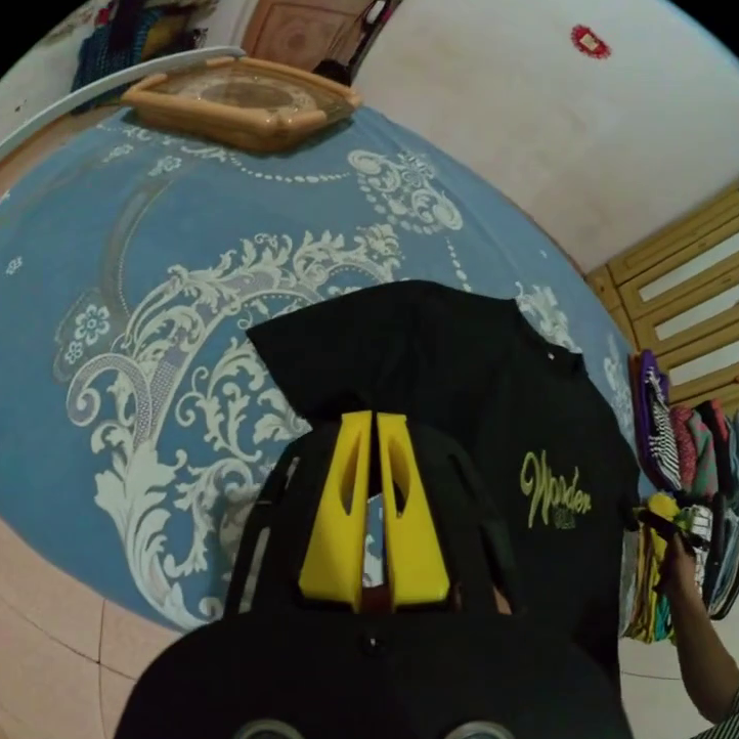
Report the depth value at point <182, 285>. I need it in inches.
10.4 inches.
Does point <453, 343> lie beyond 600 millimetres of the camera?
No.
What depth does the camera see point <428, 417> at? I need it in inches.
12.6 inches.
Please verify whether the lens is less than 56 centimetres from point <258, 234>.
Yes.
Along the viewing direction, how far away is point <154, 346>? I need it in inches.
9.0 inches.
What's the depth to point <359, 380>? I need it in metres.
0.306 metres.
